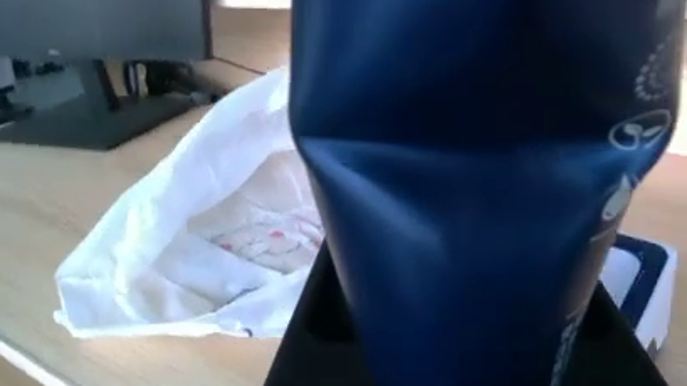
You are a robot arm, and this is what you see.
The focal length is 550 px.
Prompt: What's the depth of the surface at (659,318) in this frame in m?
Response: 0.285

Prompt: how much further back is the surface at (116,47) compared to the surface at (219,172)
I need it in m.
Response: 0.222

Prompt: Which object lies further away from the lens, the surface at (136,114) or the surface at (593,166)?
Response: surface at (136,114)

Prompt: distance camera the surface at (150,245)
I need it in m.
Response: 0.442

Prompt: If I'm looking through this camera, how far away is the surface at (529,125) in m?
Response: 0.047

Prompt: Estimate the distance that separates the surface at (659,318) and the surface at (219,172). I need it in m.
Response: 0.393

